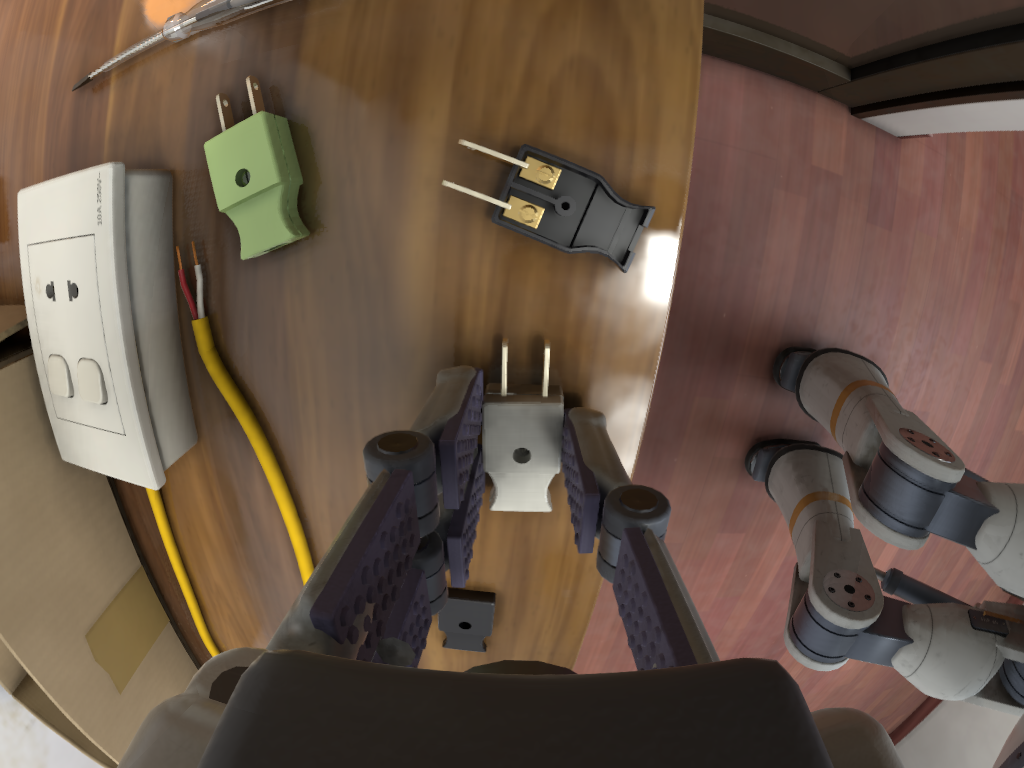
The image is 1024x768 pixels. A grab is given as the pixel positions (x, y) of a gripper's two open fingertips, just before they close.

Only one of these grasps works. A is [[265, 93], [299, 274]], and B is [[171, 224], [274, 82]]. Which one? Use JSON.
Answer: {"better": "A", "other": "slips"}

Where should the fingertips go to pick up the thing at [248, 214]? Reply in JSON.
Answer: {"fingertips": [[214, 214], [328, 159]]}

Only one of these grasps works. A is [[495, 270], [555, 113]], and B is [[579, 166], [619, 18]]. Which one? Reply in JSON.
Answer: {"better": "A", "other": "finger_hits_object"}

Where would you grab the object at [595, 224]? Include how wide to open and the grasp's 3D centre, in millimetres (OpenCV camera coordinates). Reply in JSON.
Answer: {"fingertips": [[516, 272], [578, 128]], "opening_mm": 48, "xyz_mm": [10, -54, 128]}

